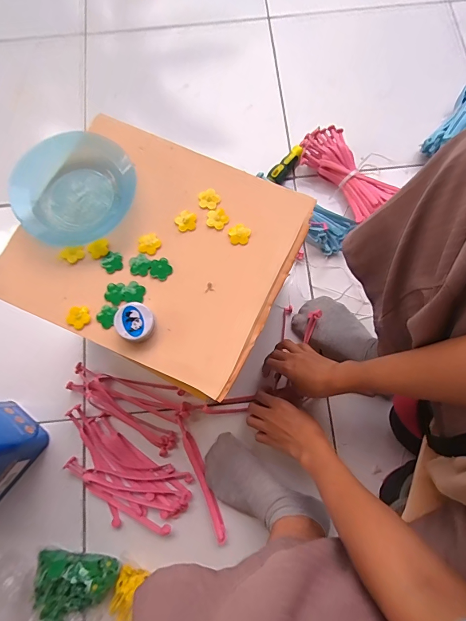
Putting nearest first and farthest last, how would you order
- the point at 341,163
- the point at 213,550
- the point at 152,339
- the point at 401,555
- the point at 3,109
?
the point at 401,555 → the point at 152,339 → the point at 213,550 → the point at 341,163 → the point at 3,109

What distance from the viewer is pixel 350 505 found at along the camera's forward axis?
339 mm

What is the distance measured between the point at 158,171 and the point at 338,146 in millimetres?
368

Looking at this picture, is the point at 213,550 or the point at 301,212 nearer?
the point at 301,212

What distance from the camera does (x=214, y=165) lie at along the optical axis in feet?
1.307

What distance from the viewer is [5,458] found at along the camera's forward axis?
0.470 metres

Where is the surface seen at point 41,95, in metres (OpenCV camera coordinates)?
(-0.442, -0.498, 0.822)

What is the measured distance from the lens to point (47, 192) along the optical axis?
38.8 centimetres

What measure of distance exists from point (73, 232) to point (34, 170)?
0.075 m

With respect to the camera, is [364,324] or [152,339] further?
[364,324]

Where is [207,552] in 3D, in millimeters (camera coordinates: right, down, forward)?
(-39, 363, 534)

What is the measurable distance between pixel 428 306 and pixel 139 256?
0.960ft

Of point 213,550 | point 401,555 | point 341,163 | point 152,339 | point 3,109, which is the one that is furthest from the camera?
point 3,109

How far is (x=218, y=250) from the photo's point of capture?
381 millimetres

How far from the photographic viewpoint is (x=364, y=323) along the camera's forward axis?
602mm

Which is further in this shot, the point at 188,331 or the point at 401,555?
the point at 188,331

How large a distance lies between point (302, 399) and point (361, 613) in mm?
305

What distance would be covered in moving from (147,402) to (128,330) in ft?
0.885

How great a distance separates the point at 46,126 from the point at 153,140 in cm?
64.8

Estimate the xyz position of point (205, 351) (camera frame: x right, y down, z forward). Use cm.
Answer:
(-2.8, 4.1, 36.0)

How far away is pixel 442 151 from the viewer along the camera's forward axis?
1.089 ft

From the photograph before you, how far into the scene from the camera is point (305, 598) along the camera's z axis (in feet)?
0.903

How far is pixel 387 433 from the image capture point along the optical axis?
55.6 centimetres
